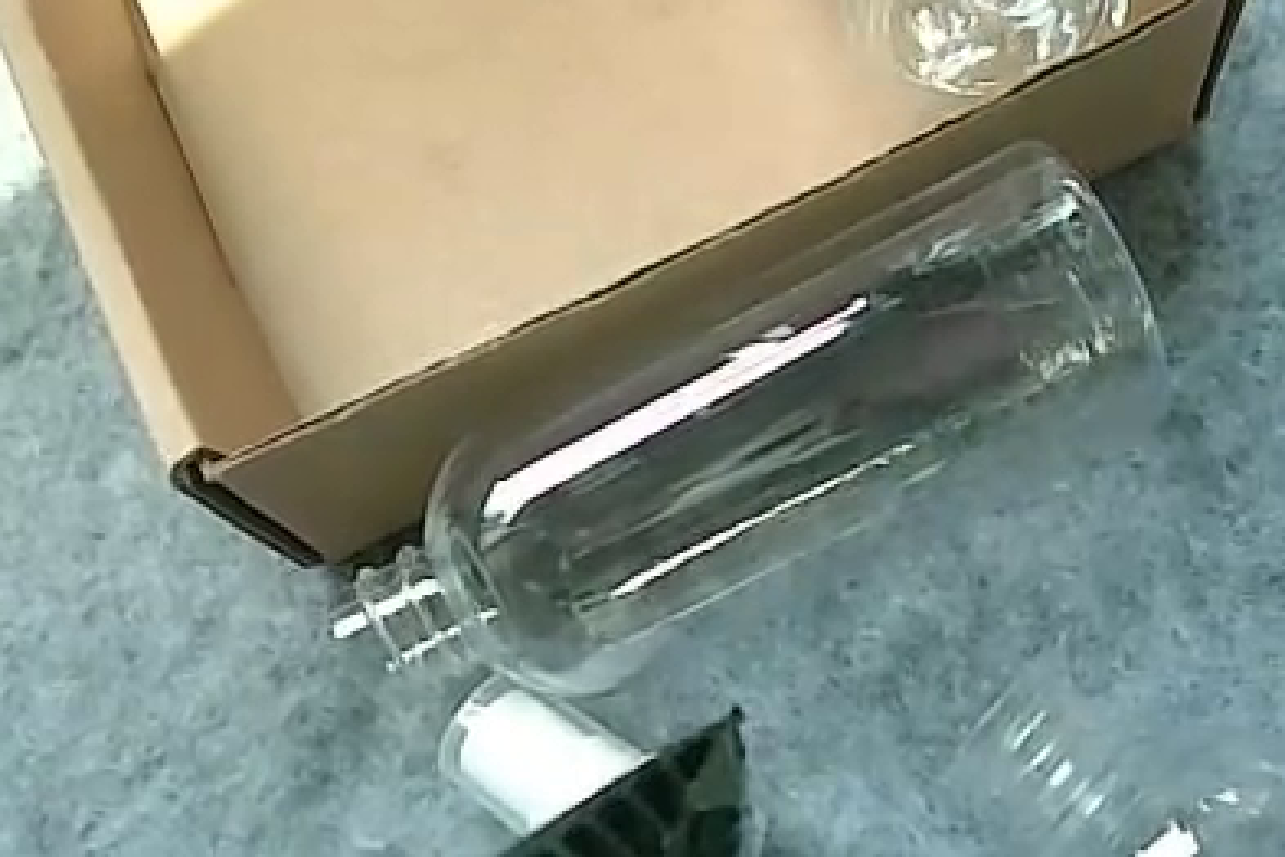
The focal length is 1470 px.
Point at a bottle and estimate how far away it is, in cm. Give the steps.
Position in the image: (583, 531)
Edges: (376, 635), (1128, 259)
Span in pixels = sqrt((1128 - 376)^2 + (635 - 259)^2) = 841 px
True span ≈ 10.6 cm
Distance = focal length * true span / span in pixels = 1470 * 10.6 / 841 = 18.5 cm
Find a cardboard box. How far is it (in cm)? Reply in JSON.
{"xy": [426, 99], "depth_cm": 24.2}
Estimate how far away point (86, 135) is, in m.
0.202
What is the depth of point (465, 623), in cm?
18.8
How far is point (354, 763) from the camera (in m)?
0.211
